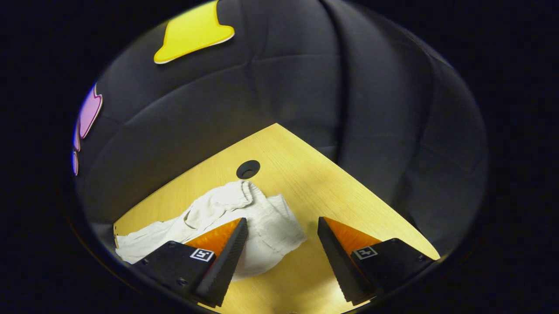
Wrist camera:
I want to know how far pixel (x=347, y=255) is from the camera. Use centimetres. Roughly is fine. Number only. 6
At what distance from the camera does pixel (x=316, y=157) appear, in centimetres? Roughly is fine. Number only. 27
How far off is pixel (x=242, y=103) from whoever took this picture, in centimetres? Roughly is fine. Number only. 32
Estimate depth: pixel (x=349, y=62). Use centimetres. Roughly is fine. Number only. 24
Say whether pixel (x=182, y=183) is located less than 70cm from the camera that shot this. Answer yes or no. Yes.
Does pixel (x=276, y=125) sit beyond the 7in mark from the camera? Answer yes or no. Yes.
